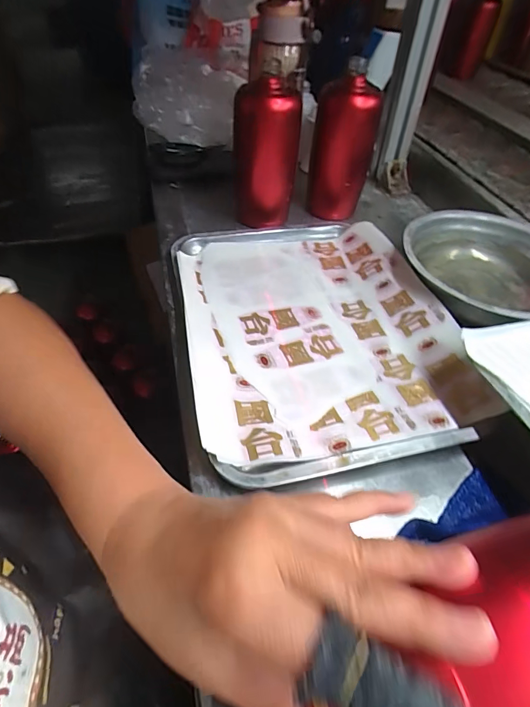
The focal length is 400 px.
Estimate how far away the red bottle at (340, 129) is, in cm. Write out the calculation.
Opposite edges: (359, 56), (326, 220)
Real span ≈ 23.6 cm
Apparent span = √((359 − 326)² + (220 − 56)²) = 167 px
Depth = focal length × real span ÷ apparent span = 400 × 23.6 ÷ 167 = 56.5 cm
